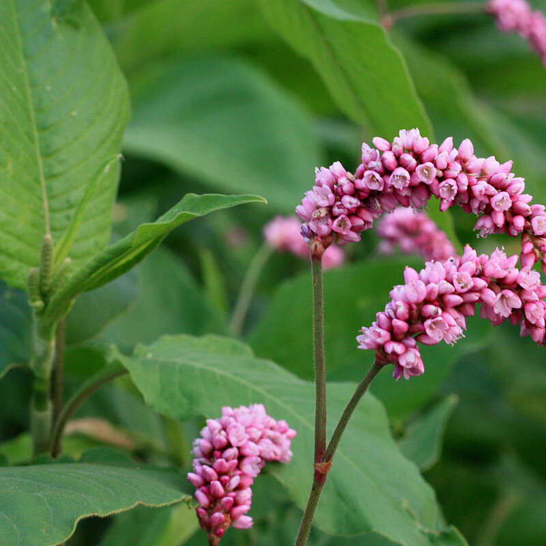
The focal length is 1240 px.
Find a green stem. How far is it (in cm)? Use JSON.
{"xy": [319, 361], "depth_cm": 25.1}
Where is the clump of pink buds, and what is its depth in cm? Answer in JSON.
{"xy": [416, 188], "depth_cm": 25.0}
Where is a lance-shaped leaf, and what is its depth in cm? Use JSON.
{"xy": [136, 249], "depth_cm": 27.4}
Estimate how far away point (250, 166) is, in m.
0.484
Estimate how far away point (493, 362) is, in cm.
54.8
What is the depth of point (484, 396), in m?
0.543
